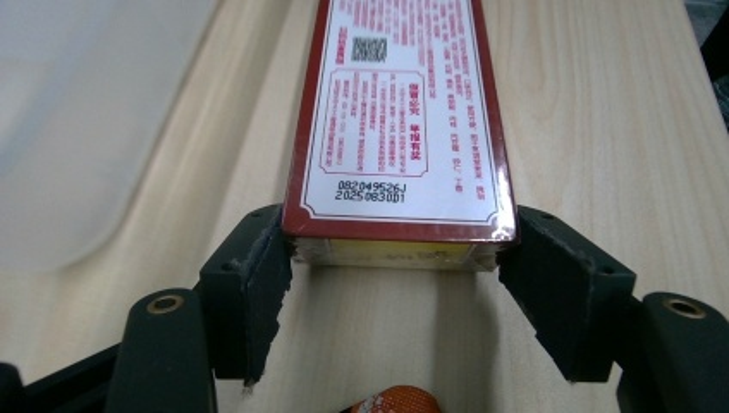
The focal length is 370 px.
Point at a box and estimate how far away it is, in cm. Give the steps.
Location: (401, 200)
Opposite edges: (296, 135), (502, 135)
Size in the image = 502 - 296 = 206 px
Actual size: about 5.1 cm
Depth = focal length * actual size / size in the image = 370 * 5.1 / 206 = 9.2 cm
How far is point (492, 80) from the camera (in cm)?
10.0
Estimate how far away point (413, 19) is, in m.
0.113
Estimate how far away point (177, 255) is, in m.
0.117
